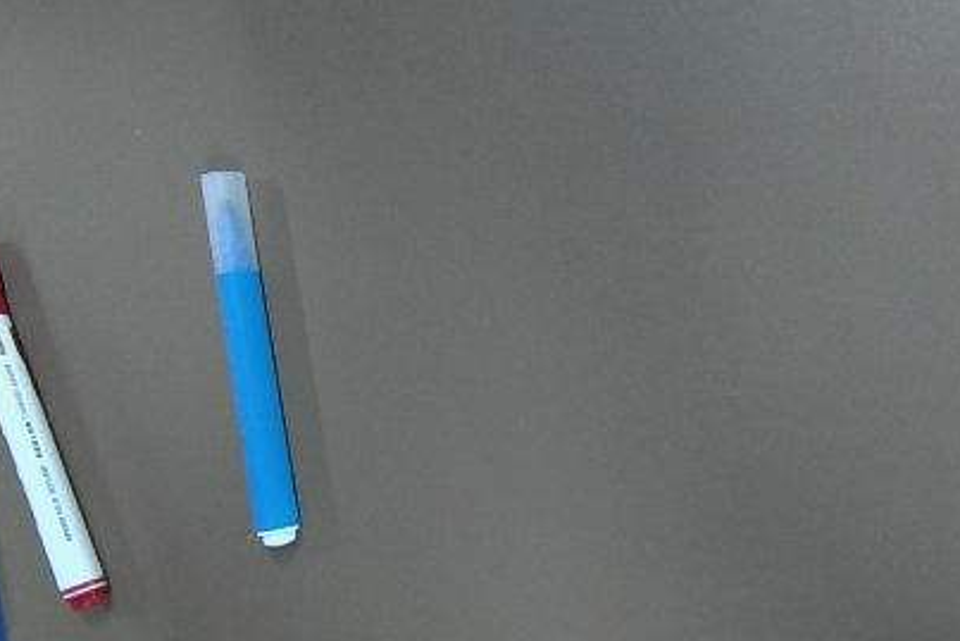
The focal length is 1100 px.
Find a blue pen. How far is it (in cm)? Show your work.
Location: (227, 203)
Edge pixels: (222, 172), (280, 544)
Span in the image = √((280 − 222)² + (544 − 172)²) = 376 px
Physical span ≈ 13.3 cm
Depth = focal length × physical span / span in the image = 1100 × 13.3 / 376 = 38.9 cm
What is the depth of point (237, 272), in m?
0.39
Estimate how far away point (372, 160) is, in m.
0.39
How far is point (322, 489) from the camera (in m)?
0.40
